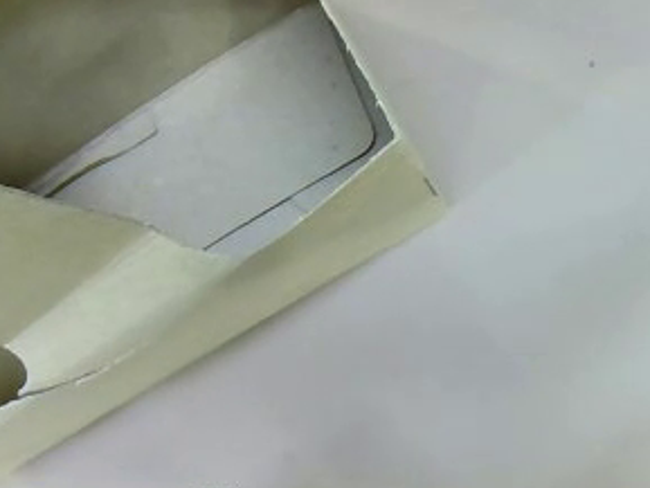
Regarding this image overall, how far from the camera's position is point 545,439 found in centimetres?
22.4

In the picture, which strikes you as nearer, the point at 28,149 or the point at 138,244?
the point at 138,244

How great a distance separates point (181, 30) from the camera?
239mm

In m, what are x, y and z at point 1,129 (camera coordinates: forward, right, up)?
(0.238, -0.100, 0.036)

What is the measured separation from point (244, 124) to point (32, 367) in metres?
0.116

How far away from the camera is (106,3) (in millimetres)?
208

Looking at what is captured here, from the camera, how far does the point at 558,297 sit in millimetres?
228

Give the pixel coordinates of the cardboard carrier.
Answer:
(104, 194)

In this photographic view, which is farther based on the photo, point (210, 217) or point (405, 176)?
point (210, 217)

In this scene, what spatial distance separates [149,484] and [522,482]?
120 mm

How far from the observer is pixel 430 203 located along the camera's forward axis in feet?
0.743

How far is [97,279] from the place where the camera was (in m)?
0.158

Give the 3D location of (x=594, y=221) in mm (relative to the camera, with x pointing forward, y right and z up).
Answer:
(228, 78, 7)

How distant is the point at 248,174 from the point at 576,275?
0.106 metres

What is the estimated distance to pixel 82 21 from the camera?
211 millimetres

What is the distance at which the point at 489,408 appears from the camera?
0.230m

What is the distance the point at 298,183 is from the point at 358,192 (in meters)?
0.077
